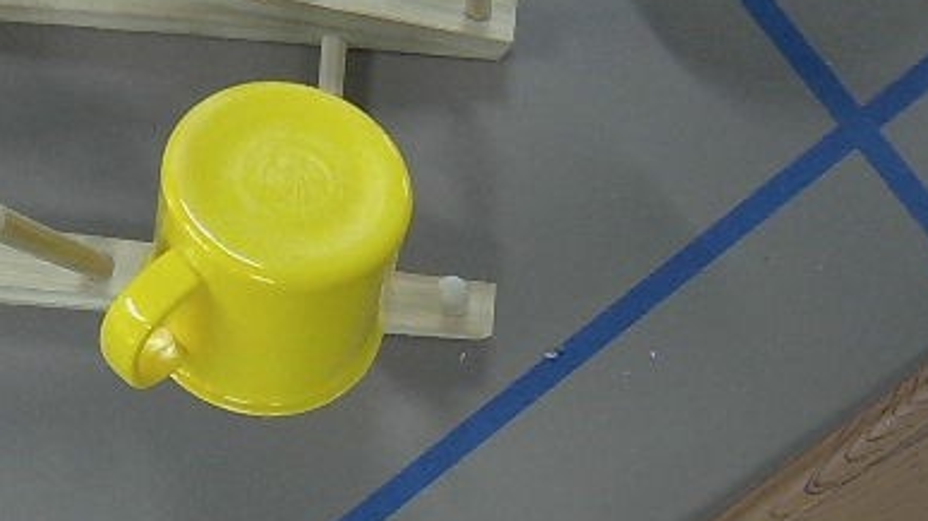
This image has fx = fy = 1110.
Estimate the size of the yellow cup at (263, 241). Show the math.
Real size ≈ 9.5 cm
Endpoints: (223, 407), (301, 85)
Apparent size = √((301 - 223)² + (407 - 85)²) = 331 px
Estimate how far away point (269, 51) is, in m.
0.396
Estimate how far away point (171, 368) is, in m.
0.313
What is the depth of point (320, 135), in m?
0.297
